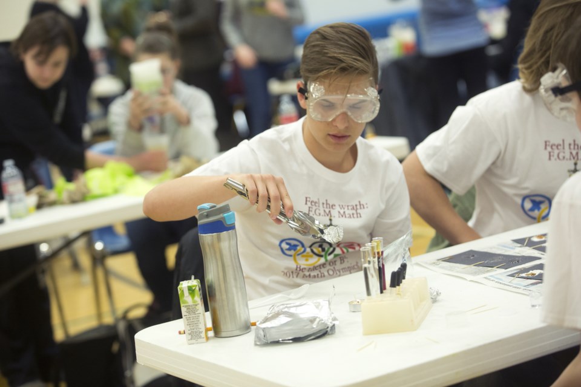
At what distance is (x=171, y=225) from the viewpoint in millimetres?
3863

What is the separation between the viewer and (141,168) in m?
3.81

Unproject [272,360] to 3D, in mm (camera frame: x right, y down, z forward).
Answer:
(-35, 325, 1411)

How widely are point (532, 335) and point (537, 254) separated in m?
0.52

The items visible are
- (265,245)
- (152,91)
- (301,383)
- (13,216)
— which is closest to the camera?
(301,383)

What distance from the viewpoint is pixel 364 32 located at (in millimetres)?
2080

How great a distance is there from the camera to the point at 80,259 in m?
6.48

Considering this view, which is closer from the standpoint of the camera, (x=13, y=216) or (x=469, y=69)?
(x=13, y=216)

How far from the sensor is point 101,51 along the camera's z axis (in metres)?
10.8

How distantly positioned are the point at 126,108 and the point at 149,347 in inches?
105

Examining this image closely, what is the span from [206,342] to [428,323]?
477 mm

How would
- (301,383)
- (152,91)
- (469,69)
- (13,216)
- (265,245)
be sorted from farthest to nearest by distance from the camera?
(469,69), (152,91), (13,216), (265,245), (301,383)

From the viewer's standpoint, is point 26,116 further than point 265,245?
Yes

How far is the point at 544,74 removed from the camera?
2.22 metres

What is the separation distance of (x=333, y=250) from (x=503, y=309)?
67 cm

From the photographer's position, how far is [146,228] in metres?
3.80

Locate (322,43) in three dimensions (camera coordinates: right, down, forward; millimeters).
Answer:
(90, -417, 2027)

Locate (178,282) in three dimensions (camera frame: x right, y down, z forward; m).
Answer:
(-0.32, 0.25, 2.05)

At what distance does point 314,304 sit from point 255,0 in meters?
5.31

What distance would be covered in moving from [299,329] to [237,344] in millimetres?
135

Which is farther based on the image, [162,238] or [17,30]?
[17,30]

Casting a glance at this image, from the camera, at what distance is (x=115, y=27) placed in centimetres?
746

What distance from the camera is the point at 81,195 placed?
11.3ft
